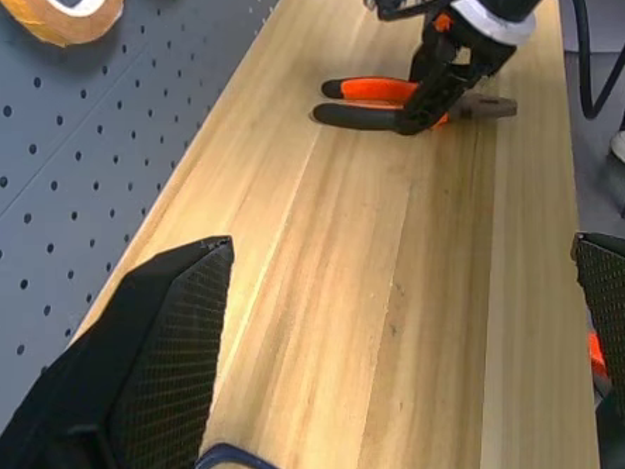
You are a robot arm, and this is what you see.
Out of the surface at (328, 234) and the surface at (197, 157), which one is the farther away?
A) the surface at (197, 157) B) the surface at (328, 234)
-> A
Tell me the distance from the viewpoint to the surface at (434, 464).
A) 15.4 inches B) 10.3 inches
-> B
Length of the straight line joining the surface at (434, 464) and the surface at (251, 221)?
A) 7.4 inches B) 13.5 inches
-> A
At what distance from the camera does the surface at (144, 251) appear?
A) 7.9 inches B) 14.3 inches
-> B
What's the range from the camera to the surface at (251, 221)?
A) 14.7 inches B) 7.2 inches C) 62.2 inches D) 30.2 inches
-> A
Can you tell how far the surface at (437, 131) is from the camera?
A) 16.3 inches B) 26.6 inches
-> A
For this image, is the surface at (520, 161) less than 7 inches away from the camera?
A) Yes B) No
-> B
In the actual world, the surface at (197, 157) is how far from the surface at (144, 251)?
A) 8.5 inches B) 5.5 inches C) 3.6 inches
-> C
